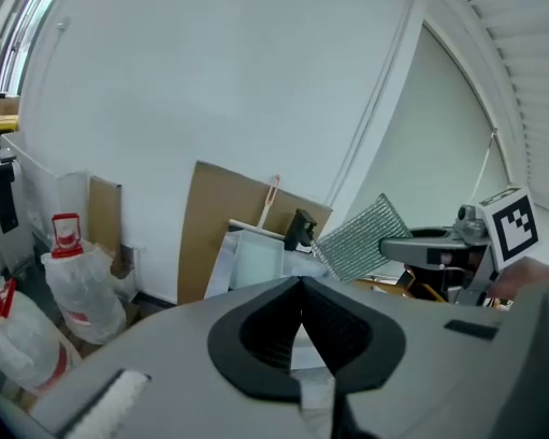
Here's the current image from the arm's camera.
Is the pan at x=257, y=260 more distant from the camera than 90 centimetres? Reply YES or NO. NO.
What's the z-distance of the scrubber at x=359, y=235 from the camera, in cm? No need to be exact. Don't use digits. Twenty centimetres.
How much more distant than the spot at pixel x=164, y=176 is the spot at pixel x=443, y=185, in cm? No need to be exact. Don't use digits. Twenty-nine centimetres.
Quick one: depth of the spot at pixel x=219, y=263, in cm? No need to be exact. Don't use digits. Forty-seven centimetres.
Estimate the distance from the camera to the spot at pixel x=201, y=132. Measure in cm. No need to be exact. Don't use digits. Fifty-five centimetres.
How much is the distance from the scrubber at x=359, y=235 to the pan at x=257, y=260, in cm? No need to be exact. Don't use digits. Forty-two centimetres.
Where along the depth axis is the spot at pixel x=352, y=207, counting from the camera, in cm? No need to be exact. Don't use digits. Eighty-seven centimetres.
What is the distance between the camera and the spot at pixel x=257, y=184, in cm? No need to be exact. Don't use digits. Sixty-four centimetres.
